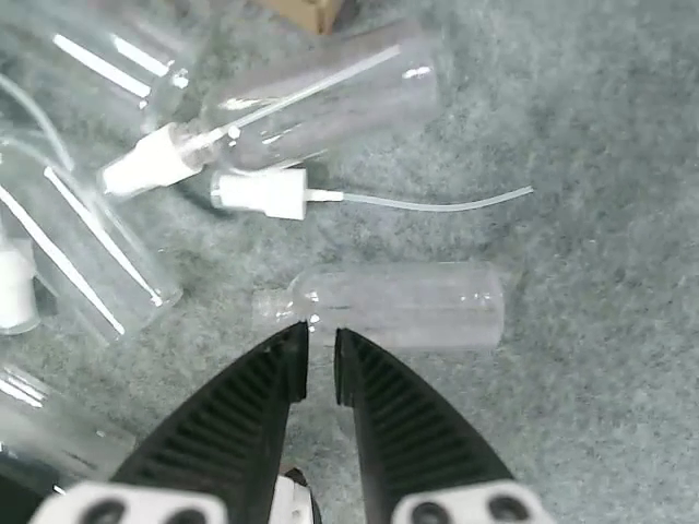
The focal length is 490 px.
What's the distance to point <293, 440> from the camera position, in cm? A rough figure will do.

The camera is 27 centimeters from point <293, 440>.

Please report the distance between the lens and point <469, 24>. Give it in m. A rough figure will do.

About 0.22 meters.

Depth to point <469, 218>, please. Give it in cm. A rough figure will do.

Around 24 centimeters.

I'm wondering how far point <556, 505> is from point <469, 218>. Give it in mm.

180 millimeters

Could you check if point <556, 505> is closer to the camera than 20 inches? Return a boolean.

True

